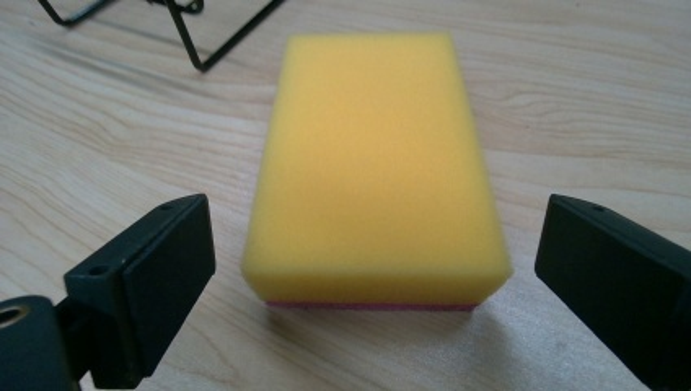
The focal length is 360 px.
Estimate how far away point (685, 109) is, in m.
0.159
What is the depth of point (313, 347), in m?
0.108
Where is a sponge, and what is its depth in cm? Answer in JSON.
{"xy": [375, 233], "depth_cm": 8.5}
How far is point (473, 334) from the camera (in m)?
0.108
